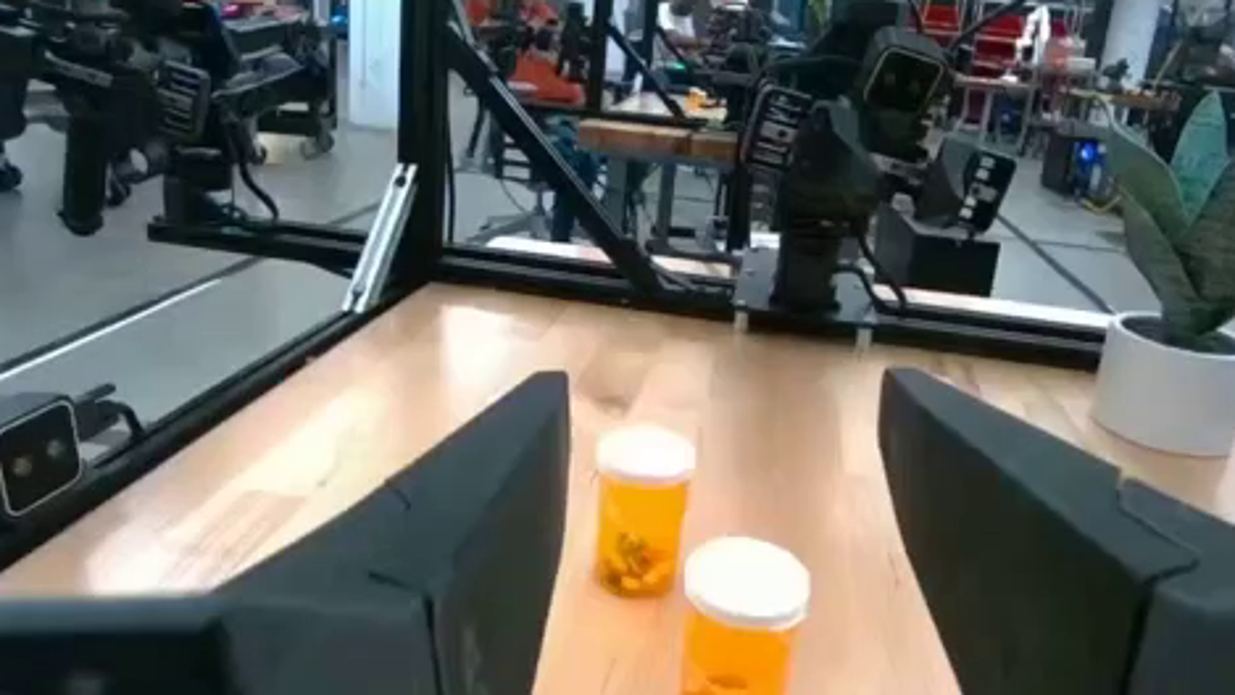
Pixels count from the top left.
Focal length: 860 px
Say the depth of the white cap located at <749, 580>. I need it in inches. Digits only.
11.9
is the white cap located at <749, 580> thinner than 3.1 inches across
Yes
